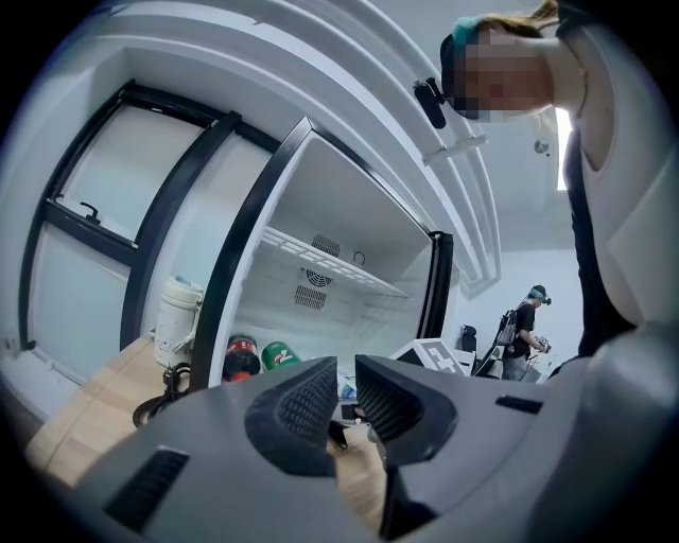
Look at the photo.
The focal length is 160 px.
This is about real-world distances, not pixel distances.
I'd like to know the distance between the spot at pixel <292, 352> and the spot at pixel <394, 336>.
248 mm
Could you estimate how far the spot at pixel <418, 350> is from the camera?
143 mm
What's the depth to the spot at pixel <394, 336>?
377 mm
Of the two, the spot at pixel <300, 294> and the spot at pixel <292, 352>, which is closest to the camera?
the spot at pixel <292, 352>
